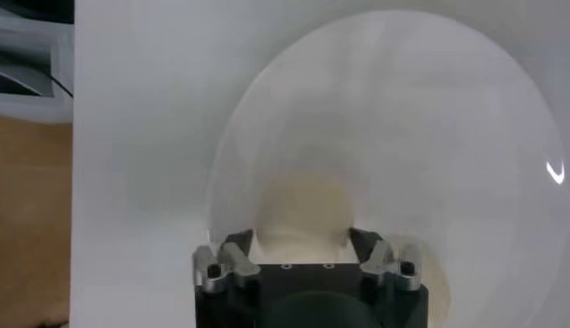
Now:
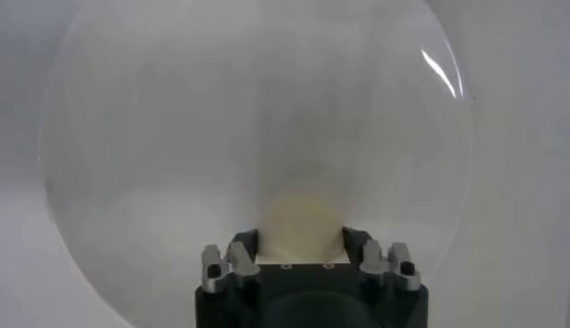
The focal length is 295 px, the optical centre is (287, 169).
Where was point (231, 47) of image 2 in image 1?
[351, 116]
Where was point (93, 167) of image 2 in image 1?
[240, 221]
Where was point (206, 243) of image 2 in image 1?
hidden
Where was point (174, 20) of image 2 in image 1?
[308, 96]
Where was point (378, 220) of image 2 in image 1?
[472, 265]
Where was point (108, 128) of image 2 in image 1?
[252, 188]
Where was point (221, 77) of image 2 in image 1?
[342, 142]
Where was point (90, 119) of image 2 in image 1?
[240, 182]
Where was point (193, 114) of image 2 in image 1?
[318, 174]
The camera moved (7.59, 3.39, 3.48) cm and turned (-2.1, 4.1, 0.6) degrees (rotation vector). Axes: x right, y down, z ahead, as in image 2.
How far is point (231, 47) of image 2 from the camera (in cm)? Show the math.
In image 1: (351, 116)
Lens distortion: small
Corrected for the turn = (351, 116) rotated by (2.1, -4.1, -0.6) degrees = (329, 105)
Disparity in x = 329 - 231 = 98 px
Pixels from centre = 329 - 287 = 42 px
Depth = (focal length · move right - pixels from centre · move ahead) / disparity = (295 · 7.59 - 42 · 3.48) / 98 = (2239.05 - 146.16) / 98 = 2092.89 / 98 = 21.4 cm
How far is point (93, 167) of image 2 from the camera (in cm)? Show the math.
In image 1: (240, 221)
Lens distortion: small
Corrected for the turn = (240, 221) rotated by (2.1, -4.1, -0.6) degrees = (219, 211)
Disparity in x = 219 - 93 = 126 px
Pixels from centre = 219 - 287 = -68 px
Depth = (focal length · move right - pixels from centre · move ahead) / disparity = (295 · 7.59 - (-68) · 3.48) / 126 = (2239.05 - (-236.64)) / 126 = 2475.69 / 126 = 19.6 cm
